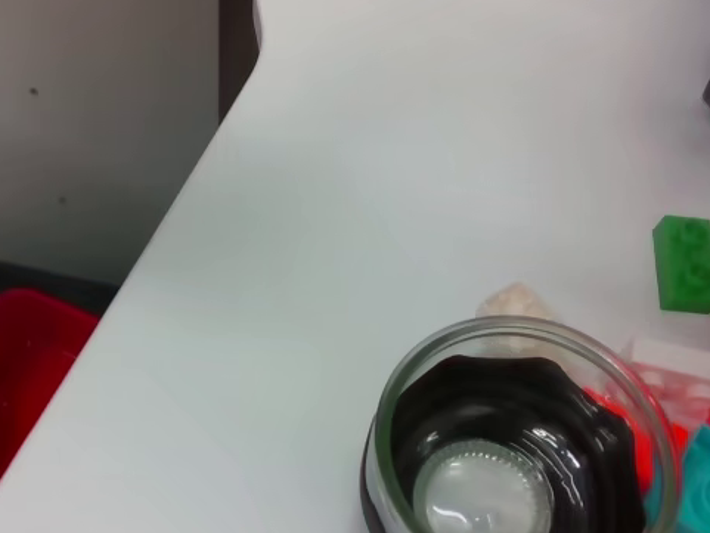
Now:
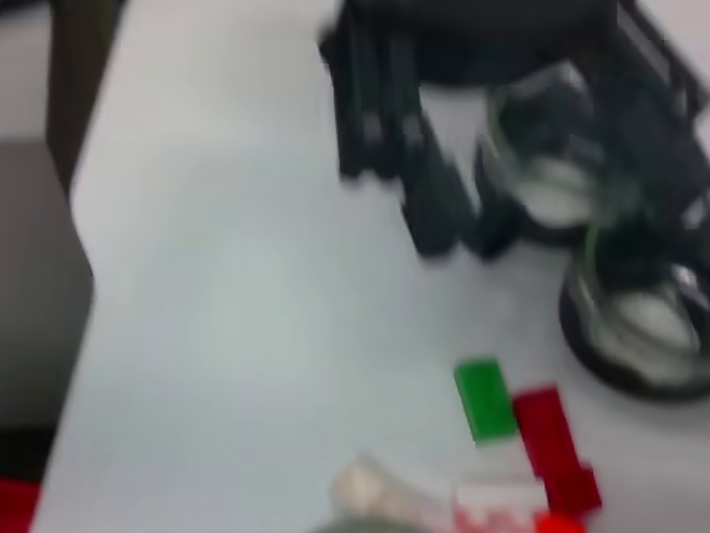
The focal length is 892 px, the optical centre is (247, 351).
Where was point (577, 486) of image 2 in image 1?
out of view
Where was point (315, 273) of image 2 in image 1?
[513, 87]
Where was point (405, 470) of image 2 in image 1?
[568, 314]
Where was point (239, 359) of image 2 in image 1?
[405, 154]
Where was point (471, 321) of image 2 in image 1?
[685, 179]
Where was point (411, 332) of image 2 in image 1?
[611, 174]
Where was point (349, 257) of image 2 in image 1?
[557, 79]
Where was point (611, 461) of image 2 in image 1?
out of view
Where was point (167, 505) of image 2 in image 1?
[287, 281]
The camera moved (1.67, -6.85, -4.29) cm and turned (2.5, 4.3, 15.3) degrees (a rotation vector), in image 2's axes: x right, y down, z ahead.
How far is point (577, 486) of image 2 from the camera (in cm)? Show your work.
Match in image 1: out of view, so can't triangulate
Depth by eye ≈ 33.0 cm
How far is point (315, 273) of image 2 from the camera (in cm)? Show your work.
Match in image 1: (513, 87)
Lens distortion: small
Without the rotation = (513, 87) rotated by (-2.5, -4.3, -15.3) degrees = (368, 82)
Shift in y = 82 - 273 = -191 px
Pixels from centre = 82 - 351 = -269 px
Depth = (focal length · move down - pixels from centre · move ahead) / shift = (892 · (-6.85) - (-269) · (-4.29)) / (-191) = (-6110.2 - 1154.01) / (-191) = -7264.21 / (-191) = 38.0 cm
